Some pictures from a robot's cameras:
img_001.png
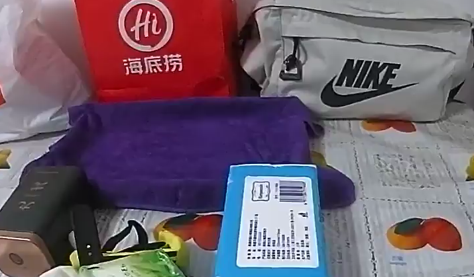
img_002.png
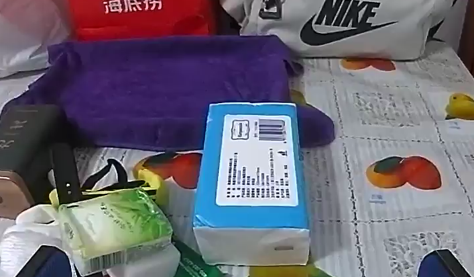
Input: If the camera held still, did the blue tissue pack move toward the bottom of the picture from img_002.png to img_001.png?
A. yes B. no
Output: A
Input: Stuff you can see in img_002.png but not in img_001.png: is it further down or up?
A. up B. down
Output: B
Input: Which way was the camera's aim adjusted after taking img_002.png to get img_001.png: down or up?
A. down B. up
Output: B
